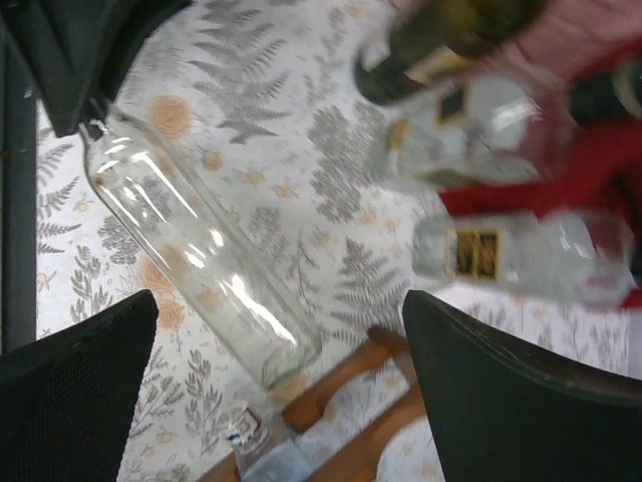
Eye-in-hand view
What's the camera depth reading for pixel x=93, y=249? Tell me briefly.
Approximately 38.0 cm.
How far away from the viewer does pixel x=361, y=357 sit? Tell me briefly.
Pixel x=361, y=357 sits about 44.3 cm away.
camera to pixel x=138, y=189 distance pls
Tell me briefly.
Looks like 26.3 cm.
